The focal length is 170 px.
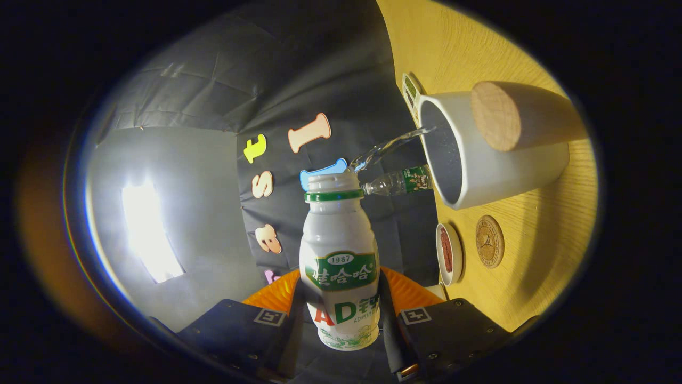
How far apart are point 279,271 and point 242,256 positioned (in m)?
0.47

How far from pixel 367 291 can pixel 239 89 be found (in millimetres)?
1392

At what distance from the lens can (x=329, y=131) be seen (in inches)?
33.79

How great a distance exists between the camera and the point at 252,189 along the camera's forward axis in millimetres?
1145

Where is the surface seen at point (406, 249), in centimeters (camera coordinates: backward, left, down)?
(-71.2, -26.6, 25.9)

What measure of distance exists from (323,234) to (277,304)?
0.187 feet

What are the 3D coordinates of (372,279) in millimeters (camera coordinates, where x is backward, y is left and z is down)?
(-103, -17, 61)

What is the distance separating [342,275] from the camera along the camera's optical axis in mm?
95

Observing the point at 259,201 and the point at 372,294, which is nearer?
the point at 372,294

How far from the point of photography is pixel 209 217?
110.2cm

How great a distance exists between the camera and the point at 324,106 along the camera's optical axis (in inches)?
33.73

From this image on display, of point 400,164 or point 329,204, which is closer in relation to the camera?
point 329,204

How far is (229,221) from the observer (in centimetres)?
122.5

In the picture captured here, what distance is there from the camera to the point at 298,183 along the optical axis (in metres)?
0.95

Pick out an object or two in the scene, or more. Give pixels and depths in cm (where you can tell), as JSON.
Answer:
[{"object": "wooden handle", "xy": [498, 117]}, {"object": "small white plastic bottle", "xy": [339, 256], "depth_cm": 9.5}, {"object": "round wooden coaster", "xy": [489, 241], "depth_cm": 16.6}, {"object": "clear stream", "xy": [391, 145]}]

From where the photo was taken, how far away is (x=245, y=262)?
125.1cm

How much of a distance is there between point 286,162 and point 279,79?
0.65 metres

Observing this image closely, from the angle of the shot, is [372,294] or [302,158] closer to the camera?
[372,294]
